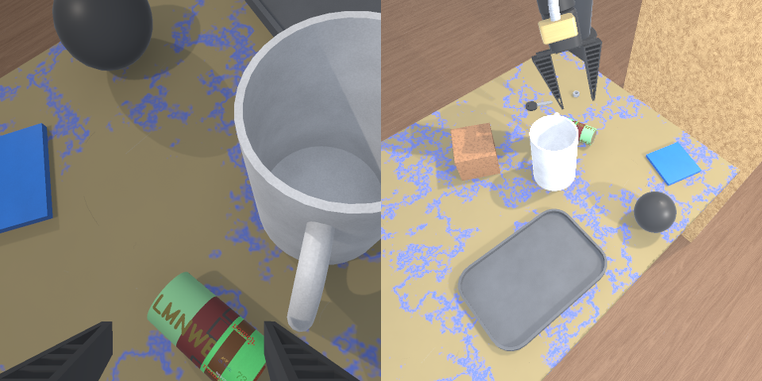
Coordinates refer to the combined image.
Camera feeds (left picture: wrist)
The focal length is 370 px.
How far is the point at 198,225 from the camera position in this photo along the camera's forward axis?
0.233 m

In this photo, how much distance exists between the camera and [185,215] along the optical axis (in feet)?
0.778

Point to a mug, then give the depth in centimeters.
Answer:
(347, 136), 20.6 centimeters

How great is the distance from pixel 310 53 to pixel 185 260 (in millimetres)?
137

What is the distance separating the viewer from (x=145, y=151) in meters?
0.260

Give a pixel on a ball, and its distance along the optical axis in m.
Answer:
(104,31), 0.237 m

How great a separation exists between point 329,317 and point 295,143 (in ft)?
0.329

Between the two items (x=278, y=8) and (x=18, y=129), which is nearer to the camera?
(x=278, y=8)

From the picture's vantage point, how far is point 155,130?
0.864 ft

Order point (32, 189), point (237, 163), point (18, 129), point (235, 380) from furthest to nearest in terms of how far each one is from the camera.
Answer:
point (18, 129) → point (32, 189) → point (237, 163) → point (235, 380)

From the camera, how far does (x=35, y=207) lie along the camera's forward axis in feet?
0.849

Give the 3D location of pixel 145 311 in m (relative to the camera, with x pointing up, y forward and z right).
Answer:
(-0.072, 0.223, -0.027)

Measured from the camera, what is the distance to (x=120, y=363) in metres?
0.217

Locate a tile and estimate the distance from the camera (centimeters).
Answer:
(5, 183), 27.2 centimeters

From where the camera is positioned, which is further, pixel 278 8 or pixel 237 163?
pixel 278 8

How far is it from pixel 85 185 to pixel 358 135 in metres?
0.179

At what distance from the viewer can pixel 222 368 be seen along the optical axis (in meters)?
0.173

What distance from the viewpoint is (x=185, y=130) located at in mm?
258

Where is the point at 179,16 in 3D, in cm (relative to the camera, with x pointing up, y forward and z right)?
(13.7, 29.3, -0.8)

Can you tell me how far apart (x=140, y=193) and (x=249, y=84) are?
0.136 metres

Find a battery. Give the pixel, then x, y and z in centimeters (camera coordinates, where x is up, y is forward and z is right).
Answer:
[208, 331], at (-6.8, 17.9, 0.9)
